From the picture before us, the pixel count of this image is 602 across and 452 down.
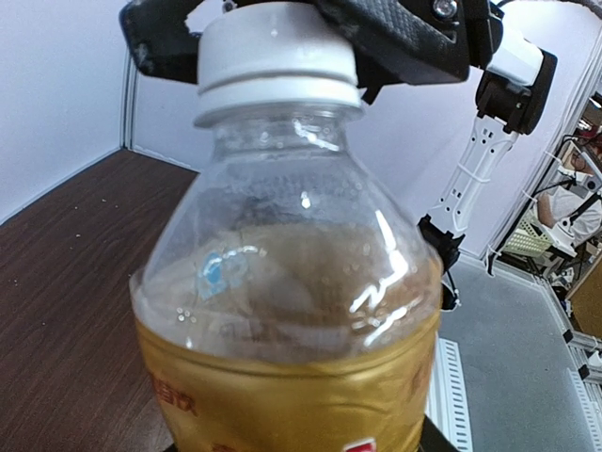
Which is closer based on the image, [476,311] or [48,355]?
[48,355]

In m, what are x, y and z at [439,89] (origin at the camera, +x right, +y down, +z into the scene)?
(0.274, -0.306, 0.579)

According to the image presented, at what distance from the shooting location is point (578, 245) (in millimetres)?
1056

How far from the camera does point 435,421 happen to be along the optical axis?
35.8 centimetres

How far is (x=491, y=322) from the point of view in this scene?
561 mm

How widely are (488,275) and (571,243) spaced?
76.3 cm

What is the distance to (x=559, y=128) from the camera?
533mm

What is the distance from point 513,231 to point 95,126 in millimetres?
1048

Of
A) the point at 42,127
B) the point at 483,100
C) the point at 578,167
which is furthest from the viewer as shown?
the point at 578,167

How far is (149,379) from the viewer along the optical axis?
0.305 m

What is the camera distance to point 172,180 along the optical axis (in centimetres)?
65.2

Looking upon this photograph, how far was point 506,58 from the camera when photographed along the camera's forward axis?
252 mm

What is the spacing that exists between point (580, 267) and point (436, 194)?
3490 mm

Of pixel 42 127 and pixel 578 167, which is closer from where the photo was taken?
pixel 42 127

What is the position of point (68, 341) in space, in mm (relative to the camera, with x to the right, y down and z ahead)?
(-295, 129, 296)

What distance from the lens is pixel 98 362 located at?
295 millimetres

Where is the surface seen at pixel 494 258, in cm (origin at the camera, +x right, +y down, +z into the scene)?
(48.2, 5.9, 72.7)

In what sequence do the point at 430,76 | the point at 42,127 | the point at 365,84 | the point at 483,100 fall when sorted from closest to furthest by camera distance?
the point at 430,76, the point at 365,84, the point at 483,100, the point at 42,127

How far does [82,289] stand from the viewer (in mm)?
362

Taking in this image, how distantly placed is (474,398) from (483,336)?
15.6 cm

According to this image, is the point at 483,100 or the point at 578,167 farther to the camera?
the point at 578,167

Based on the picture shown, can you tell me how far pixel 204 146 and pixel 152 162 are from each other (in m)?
0.134

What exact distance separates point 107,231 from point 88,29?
0.439m
